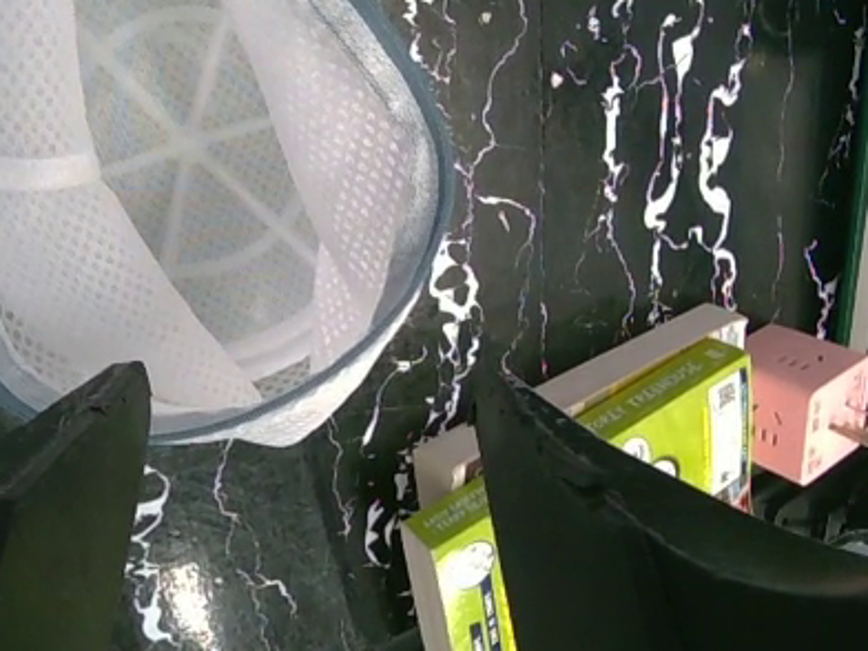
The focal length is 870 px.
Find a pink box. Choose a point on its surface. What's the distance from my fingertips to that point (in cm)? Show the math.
Where the fingertips would meet: pixel (315, 381), depth ≈ 14.9 cm
Pink box: pixel (813, 381), depth ≈ 44.8 cm
Forward = object depth - fingertip depth = 44.8 - 14.9 = 29.9 cm
Right of the fingertips ≈ 25.7 cm
Down from the fingertips ≈ 4.0 cm
Total distance = √(forward² + right² + down²) = √(29.9² + 25.7² + 4.0²) = 39.6 cm
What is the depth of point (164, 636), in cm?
35.8
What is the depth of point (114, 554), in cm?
12.4
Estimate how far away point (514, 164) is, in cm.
37.8
